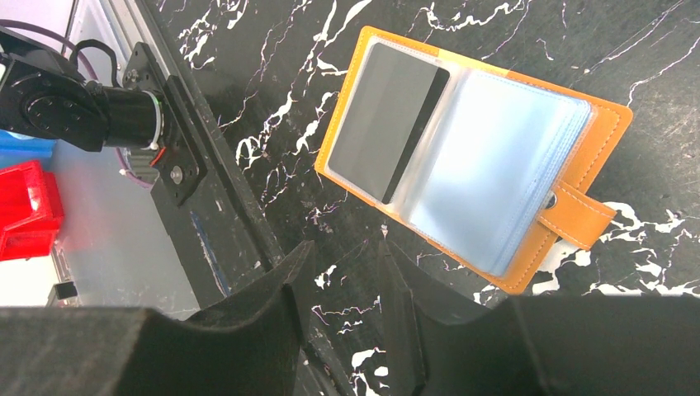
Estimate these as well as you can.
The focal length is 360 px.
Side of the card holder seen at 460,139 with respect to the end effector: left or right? right
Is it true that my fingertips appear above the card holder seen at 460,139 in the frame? no
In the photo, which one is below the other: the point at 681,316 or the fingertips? the point at 681,316
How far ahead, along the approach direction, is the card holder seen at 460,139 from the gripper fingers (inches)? about 2.6 inches
